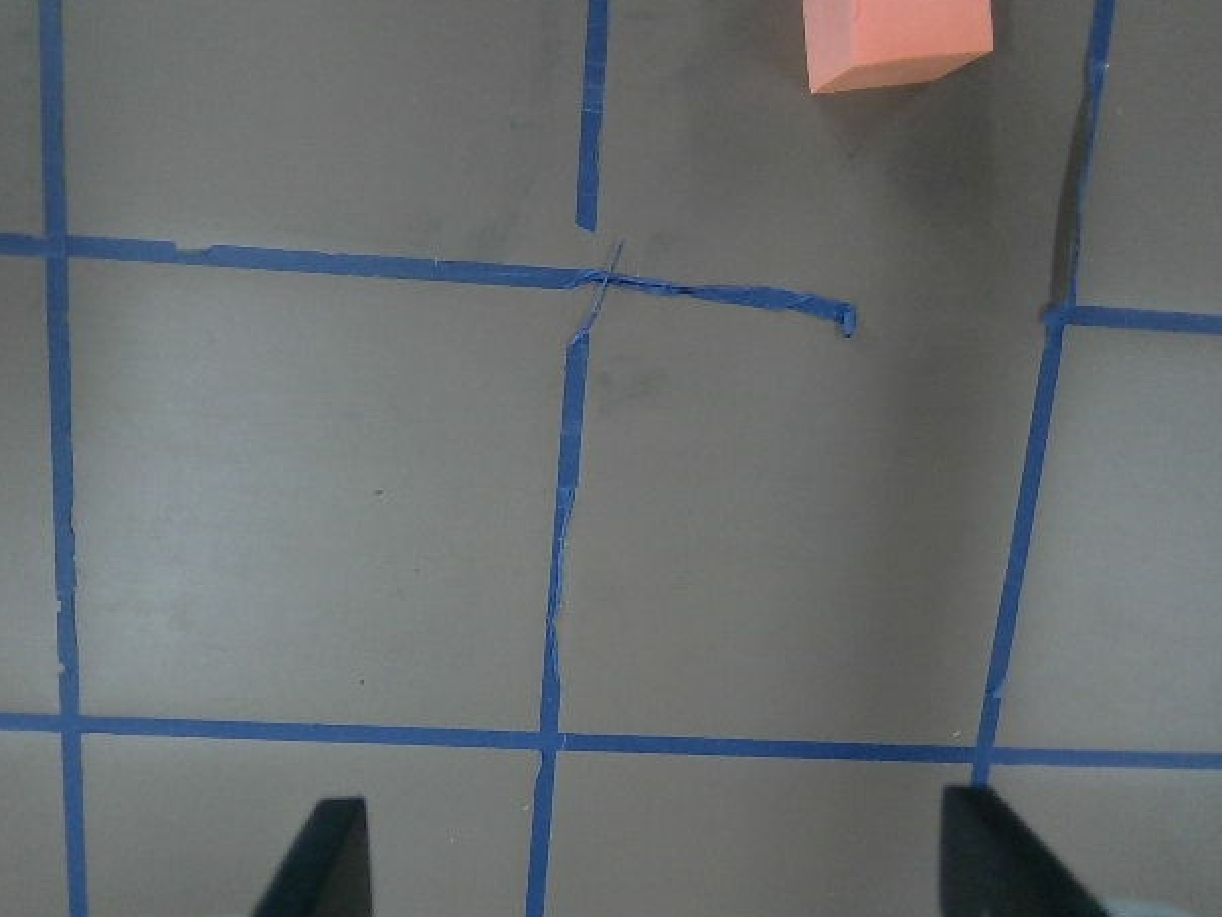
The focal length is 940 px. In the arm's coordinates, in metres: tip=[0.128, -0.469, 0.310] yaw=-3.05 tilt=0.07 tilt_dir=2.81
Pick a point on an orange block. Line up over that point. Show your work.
Orange block: pixel (873, 35)
Going straight down, the gripper lands at: (567, 507)
Error right in the picture ≈ 0.127 m
Error up in the picture ≈ 0.202 m
Picture right, in the arm's axes = (cos(yaw), sin(yaw)) = (cos(-3.05), sin(-3.05)) = (-0.996, -0.091)
Picture up, in the arm's axes = (-sin(yaw), cos(yaw)) = (0.091, -0.996)
Move = error right × picture right + error up × picture up = 0.127 × (-0.996, -0.091) + 0.202 × (0.091, -0.996) = (-0.108, -0.213) m
Goal = tip + move = (0.128, -0.469) + (-0.108, -0.213) = (0.020, -0.682) m
Distance to move = √((-0.108)² + (-0.213)²) = 0.239 m
Lined up before moving (within 0.02 m)? 0.239 ≥ 0.02, so no
